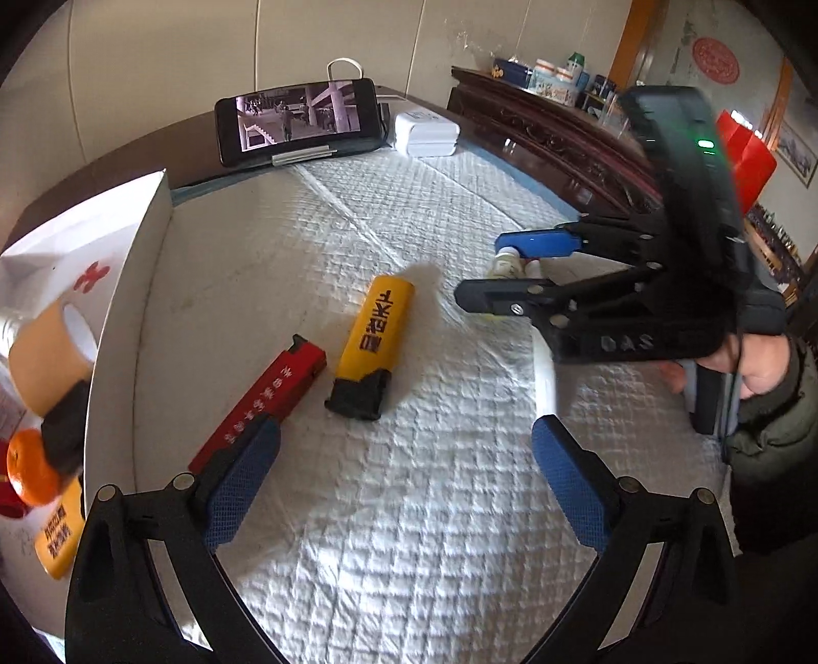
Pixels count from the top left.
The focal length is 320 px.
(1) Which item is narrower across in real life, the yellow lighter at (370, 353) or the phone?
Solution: the yellow lighter
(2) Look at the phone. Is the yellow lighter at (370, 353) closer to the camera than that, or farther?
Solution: closer
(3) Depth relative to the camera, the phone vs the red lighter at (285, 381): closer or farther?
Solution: farther
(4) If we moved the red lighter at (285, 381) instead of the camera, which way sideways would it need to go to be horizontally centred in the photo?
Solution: right
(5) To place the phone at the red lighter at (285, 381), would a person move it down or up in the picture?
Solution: down
